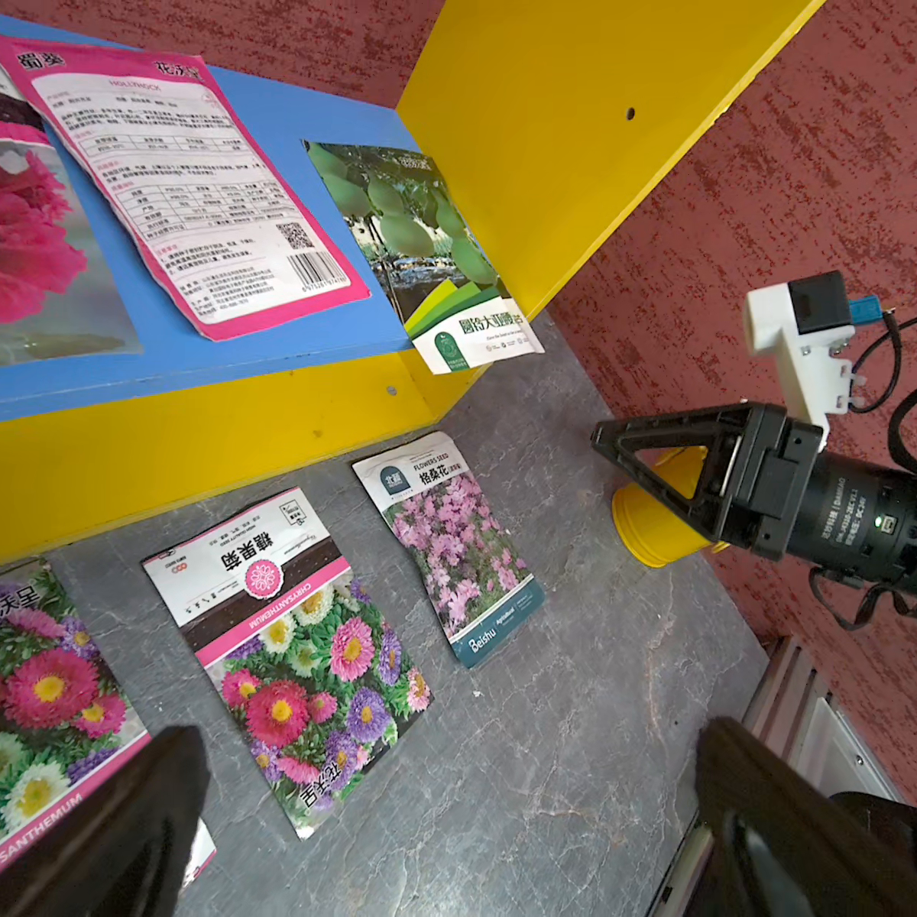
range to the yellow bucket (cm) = 53.3
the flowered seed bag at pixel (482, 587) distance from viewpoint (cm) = 41.8
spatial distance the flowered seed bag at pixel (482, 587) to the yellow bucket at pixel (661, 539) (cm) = 22.5
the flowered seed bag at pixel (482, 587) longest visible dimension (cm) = 17.1
